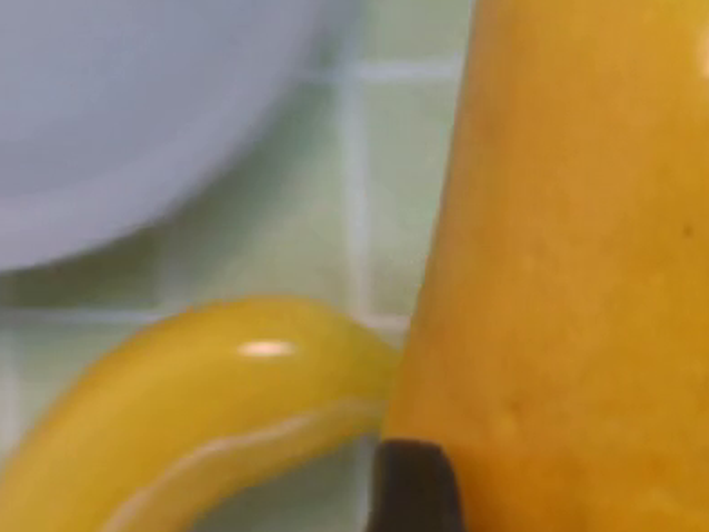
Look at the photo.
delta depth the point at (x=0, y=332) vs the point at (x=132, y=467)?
0.044 m
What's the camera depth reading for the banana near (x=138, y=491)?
0.198 m
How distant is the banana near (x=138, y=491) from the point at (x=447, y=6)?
0.113 m
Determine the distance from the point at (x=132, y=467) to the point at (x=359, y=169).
0.076 m
